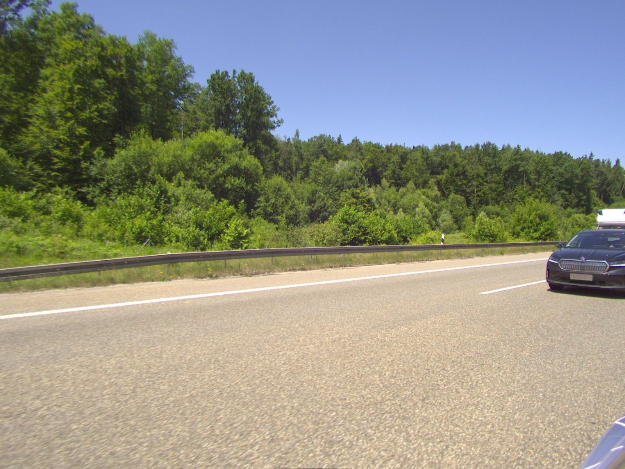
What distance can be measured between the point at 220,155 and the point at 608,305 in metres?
40.0

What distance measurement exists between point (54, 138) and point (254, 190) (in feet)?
65.4

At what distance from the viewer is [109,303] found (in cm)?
799

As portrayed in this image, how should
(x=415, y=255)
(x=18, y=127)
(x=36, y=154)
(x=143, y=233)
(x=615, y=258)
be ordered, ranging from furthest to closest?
(x=18, y=127)
(x=36, y=154)
(x=143, y=233)
(x=415, y=255)
(x=615, y=258)

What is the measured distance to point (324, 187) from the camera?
56.9m

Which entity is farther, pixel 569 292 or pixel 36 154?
pixel 36 154

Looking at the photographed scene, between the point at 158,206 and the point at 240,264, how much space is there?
1867cm

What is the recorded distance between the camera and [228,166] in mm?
41604

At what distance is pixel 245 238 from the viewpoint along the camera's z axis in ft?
92.5

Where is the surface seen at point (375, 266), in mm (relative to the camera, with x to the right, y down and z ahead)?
(2677, 1309, 16378)

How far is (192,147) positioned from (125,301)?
37886 mm

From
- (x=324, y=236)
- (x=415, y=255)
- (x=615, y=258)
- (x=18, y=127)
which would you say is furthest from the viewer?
(x=18, y=127)

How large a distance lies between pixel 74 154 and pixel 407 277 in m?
38.4

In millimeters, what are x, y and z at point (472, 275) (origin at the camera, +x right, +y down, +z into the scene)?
(5405, 1346, 13091)

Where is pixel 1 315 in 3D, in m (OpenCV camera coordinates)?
(-5.41, 1.35, 6.82)

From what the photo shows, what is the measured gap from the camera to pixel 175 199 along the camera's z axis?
120 feet

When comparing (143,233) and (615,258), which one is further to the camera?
(143,233)

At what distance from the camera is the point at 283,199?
5113cm

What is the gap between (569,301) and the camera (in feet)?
27.3

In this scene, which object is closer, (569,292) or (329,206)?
(569,292)

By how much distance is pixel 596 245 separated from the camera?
394 inches

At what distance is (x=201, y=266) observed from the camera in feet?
41.9

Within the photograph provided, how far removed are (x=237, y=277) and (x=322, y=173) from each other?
4740 centimetres
